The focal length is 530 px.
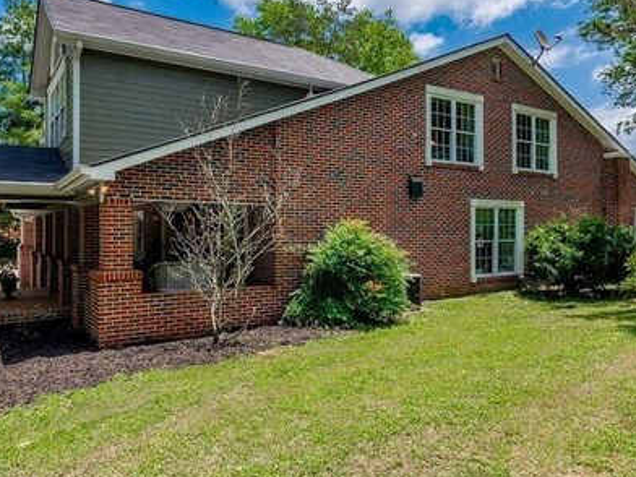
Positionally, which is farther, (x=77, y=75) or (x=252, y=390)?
(x=77, y=75)

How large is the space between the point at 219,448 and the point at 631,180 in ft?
53.8

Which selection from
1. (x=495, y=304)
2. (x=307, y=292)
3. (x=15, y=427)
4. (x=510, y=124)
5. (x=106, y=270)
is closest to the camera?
(x=15, y=427)

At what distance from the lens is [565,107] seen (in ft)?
48.6

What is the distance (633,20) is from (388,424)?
39.1 ft

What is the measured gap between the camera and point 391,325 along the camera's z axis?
9.26 m

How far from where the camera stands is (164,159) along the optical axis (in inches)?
325

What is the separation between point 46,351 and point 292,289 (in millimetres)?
4102

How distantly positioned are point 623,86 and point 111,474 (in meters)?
27.8

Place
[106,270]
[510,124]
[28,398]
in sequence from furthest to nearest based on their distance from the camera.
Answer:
[510,124] > [106,270] > [28,398]

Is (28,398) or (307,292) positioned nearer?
(28,398)

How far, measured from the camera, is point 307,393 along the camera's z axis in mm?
5476

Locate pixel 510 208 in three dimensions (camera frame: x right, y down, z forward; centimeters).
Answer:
(490, -78, 1355)

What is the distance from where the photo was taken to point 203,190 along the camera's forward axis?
28.5 ft

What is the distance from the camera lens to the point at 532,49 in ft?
44.5

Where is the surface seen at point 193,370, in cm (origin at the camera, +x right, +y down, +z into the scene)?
(-155, 164, 658)

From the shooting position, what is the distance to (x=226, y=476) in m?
3.73

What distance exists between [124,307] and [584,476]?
20.9ft

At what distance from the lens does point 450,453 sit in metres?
3.98

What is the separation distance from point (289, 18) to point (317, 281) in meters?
27.6

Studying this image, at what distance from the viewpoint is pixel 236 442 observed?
4285mm

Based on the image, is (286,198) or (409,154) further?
(409,154)

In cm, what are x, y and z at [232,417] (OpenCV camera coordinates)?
(-78, 163, 483)
